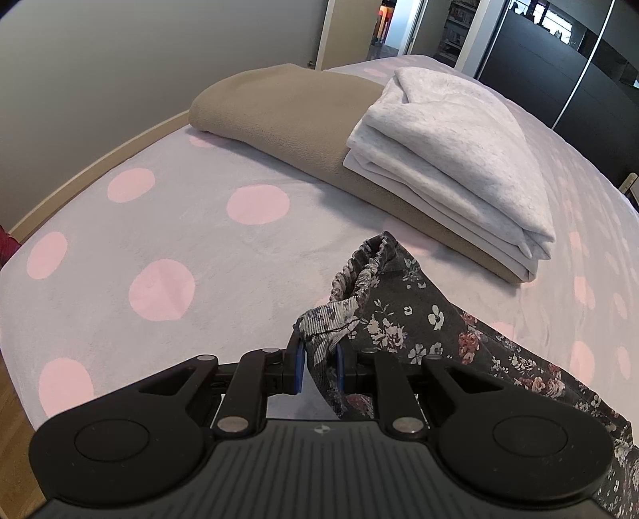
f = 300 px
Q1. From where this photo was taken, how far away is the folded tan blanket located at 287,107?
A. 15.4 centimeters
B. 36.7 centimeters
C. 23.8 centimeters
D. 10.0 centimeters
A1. B.

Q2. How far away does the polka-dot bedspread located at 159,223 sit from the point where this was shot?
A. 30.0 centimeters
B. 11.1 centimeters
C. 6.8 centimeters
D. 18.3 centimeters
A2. A.

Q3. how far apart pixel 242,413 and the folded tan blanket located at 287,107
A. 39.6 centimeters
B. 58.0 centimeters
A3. A.

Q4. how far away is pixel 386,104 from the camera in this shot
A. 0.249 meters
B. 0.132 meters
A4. A.

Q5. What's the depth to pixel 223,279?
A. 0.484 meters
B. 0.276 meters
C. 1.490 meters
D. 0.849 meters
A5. B.

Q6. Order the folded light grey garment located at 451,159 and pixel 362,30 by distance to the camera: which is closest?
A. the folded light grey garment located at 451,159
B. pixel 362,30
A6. A.

